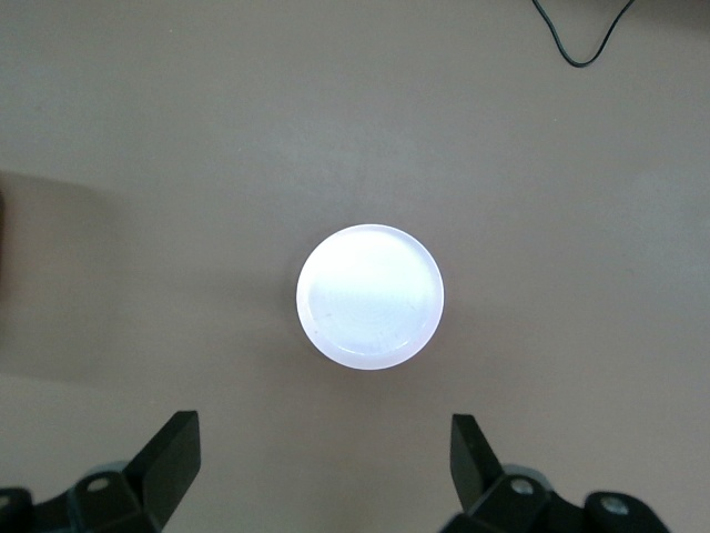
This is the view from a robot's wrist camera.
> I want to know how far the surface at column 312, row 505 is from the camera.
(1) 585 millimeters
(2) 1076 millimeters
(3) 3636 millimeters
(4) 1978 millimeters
1
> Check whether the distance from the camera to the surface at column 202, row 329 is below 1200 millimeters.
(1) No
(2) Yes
2
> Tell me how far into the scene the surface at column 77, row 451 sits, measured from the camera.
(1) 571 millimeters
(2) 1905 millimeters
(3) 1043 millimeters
1
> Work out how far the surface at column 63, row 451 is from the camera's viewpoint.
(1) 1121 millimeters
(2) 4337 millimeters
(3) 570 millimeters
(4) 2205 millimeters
3
